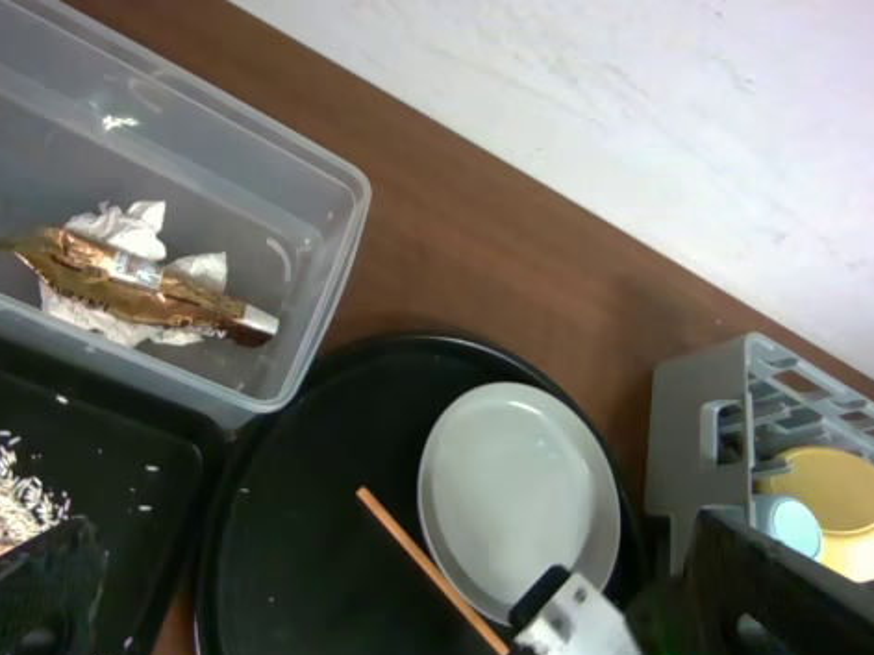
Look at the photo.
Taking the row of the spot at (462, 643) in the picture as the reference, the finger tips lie above it.
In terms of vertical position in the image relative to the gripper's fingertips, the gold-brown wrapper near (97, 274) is further up.
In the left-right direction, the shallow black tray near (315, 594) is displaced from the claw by 59 mm to the left.
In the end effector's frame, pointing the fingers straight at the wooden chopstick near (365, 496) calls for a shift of 27 mm to the left and 224 mm down.
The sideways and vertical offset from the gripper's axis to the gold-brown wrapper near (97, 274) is 186 mm to the left and 55 mm down.
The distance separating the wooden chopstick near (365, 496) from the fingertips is 350 mm.
